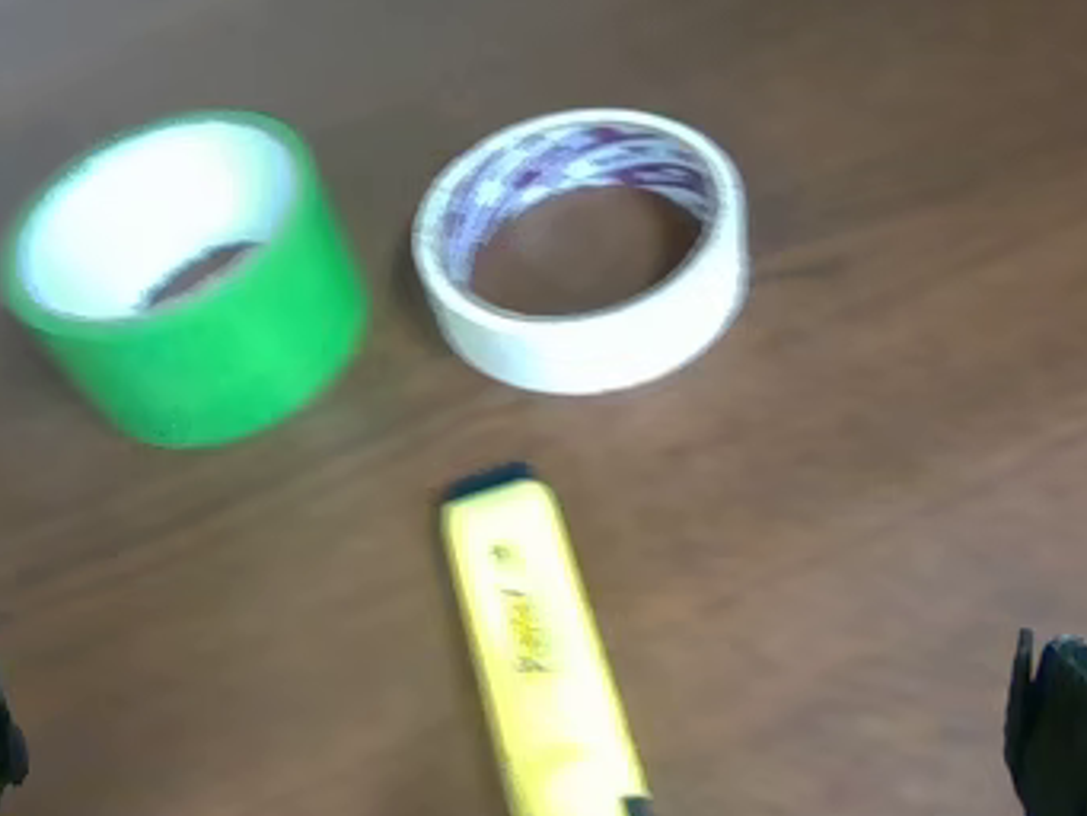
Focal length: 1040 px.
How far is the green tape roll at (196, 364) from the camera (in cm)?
27.0
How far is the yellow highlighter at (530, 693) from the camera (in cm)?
21.3
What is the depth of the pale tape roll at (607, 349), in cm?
27.8
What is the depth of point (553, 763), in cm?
20.0
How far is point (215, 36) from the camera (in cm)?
44.5
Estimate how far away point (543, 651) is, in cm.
21.6
